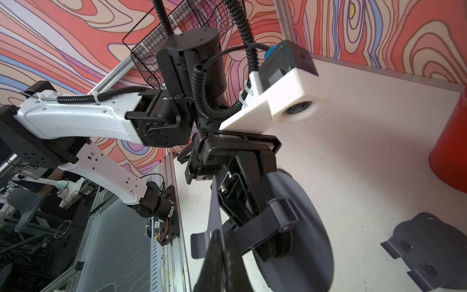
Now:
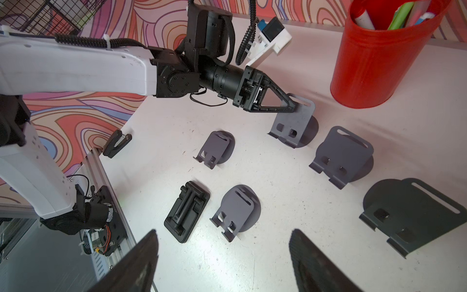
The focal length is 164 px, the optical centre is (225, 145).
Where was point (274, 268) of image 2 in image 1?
out of view
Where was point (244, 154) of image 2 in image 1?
hidden
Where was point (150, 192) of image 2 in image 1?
[205, 204]
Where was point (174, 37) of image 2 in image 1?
hidden
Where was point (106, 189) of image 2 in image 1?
[172, 188]
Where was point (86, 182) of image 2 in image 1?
[161, 178]
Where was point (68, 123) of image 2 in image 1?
hidden
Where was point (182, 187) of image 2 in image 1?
hidden
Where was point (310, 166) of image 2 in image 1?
[382, 244]
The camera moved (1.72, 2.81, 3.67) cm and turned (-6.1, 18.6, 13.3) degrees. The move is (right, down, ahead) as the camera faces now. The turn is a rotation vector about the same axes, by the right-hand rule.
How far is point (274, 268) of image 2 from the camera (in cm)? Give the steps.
Match in image 1: out of view, so can't triangulate
Estimated depth ≈ 28.5 cm
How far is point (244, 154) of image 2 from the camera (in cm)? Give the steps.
Match in image 1: hidden, so can't triangulate
Estimated depth ≈ 38.8 cm
